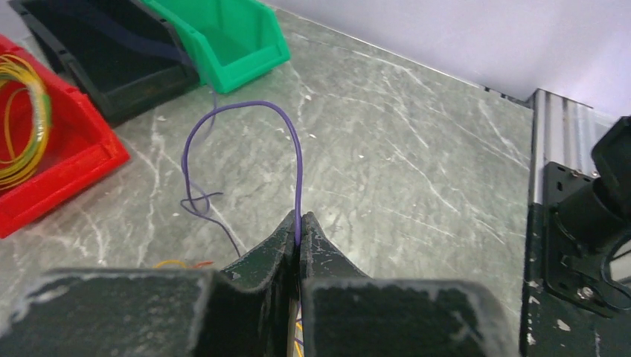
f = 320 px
- Pixel x=239, y=216 is how far from the camera?
- 33.1 centimeters
- Pixel x=243, y=47 is how far from the camera?
- 49.6 centimeters
- Pixel x=129, y=79 is how far from the camera?
- 42.3 centimeters
- Pixel x=573, y=333 is how far from the camera?
- 30.7 centimeters
- Pixel x=332, y=52 is how far from the camera?
- 53.5 centimeters
- Pixel x=70, y=62 is how far from the camera?
- 32.1 centimeters
- Find the depth of pixel x=319, y=253.
- 9.4 centimeters
